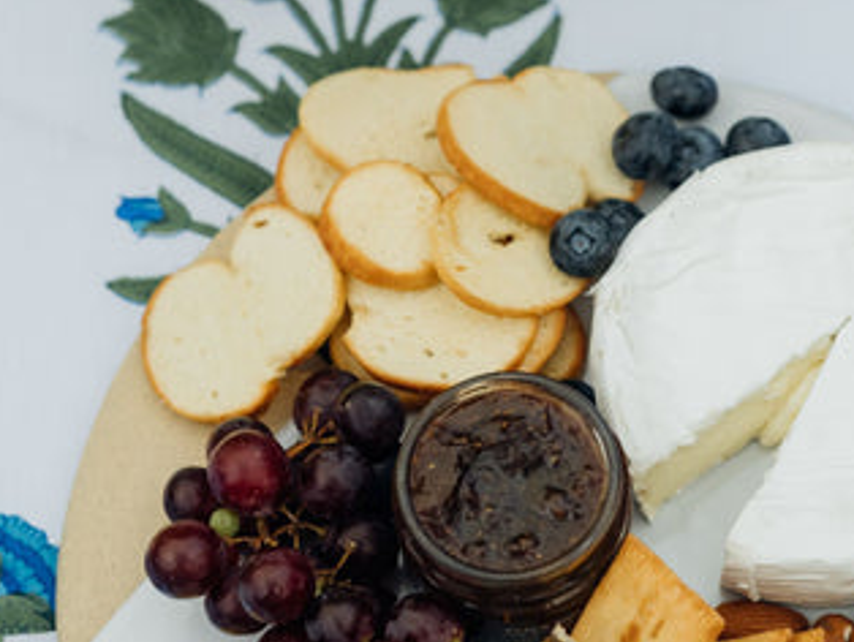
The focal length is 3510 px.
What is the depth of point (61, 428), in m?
0.902
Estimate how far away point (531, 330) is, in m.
0.875
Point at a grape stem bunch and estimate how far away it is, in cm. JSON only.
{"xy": [373, 632], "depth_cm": 83.1}
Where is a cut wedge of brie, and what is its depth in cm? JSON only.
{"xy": [828, 365], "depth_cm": 83.5}
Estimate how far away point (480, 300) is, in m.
0.872
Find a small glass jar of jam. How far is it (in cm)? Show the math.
Location: (512, 501)
Edges: (493, 376), (528, 637)
Apparent span = √((528 - 493)² + (637 - 376)²) = 263 px
Actual span ≈ 6.2 cm
Depth = focal length × actual span / apparent span = 3510 × 6.2 / 263 = 82.7 cm
